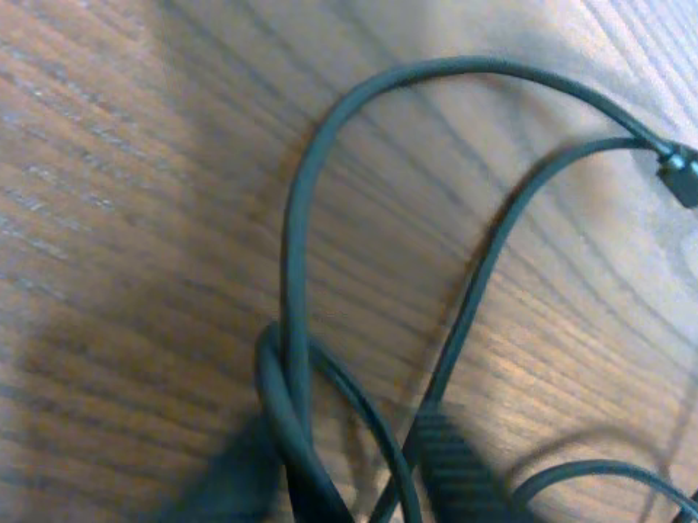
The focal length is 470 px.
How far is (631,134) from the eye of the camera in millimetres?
178

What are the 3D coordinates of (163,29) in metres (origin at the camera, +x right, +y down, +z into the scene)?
(-0.038, -0.048, 0.096)

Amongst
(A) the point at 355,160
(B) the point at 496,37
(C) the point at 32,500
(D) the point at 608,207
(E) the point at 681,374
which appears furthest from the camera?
(E) the point at 681,374

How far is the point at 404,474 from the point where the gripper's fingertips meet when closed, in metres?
0.03

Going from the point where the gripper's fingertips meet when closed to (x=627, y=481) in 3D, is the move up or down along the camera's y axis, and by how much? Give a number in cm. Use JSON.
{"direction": "down", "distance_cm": 4.9}

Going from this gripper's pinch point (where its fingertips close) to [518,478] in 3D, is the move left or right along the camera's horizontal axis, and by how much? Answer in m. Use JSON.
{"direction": "right", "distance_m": 0.054}

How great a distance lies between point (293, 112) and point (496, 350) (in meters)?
0.09

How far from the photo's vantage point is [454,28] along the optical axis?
0.443 ft

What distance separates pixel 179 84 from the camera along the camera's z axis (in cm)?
9.8

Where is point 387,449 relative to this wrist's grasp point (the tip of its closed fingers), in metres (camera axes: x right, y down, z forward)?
(0.010, 0.013, 0.022)

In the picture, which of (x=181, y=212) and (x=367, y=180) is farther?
(x=367, y=180)

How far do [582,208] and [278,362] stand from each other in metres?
0.12

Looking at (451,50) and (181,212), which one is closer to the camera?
(181,212)

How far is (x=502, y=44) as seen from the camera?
0.474 feet

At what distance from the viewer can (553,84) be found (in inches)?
6.09

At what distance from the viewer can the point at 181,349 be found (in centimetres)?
9.8

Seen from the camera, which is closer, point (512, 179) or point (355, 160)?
point (355, 160)

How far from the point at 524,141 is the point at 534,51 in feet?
0.10

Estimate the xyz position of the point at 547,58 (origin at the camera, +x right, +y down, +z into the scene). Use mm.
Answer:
(66, -67, 155)

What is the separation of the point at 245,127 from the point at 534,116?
0.10m

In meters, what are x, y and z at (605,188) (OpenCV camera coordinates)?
(0.093, -0.027, 0.170)

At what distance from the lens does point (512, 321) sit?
146mm

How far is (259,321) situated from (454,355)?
0.06 meters

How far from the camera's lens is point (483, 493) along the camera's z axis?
0.06 m

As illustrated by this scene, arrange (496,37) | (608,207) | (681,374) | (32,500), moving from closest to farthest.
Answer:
(32,500)
(496,37)
(608,207)
(681,374)

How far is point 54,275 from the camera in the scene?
0.09 m

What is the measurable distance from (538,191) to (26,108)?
13.7 centimetres
